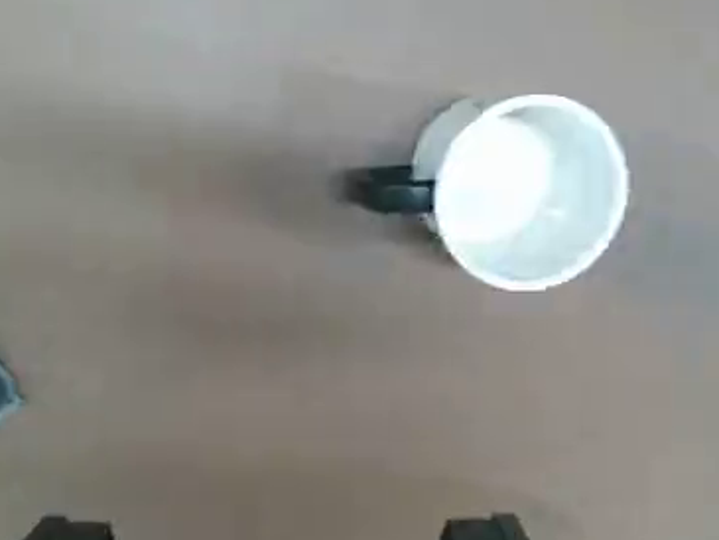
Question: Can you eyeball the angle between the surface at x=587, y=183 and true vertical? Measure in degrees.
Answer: 5

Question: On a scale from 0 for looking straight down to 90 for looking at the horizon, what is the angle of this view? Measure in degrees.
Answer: 16

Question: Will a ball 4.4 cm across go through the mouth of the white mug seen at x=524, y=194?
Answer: yes

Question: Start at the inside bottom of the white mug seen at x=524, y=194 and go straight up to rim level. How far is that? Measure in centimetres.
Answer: 7.0

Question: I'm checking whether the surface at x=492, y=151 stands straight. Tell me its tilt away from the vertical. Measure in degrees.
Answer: 86

